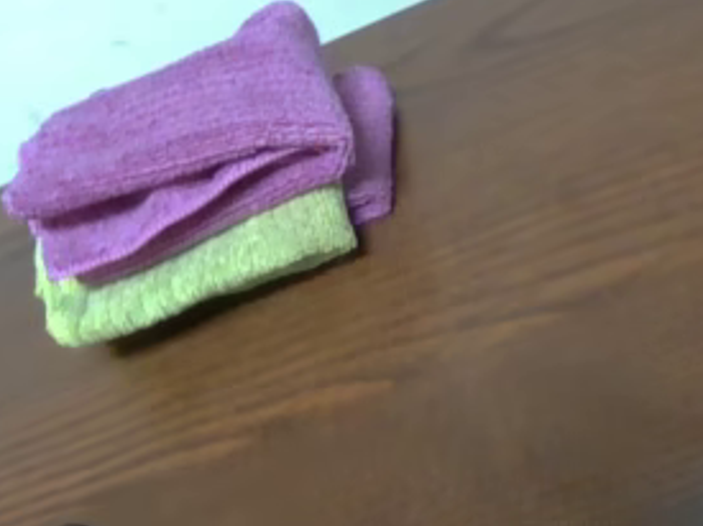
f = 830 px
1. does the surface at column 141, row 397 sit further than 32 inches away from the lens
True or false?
False.
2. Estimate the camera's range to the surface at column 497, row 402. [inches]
About 11.8 inches.
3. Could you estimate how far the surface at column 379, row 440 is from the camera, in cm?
31.2 centimetres, roughly.
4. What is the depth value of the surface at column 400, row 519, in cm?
28.3 centimetres, roughly.
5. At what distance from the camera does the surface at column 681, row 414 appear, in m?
0.260 metres, roughly.
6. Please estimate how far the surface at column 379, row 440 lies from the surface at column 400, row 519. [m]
Approximately 0.037 metres.
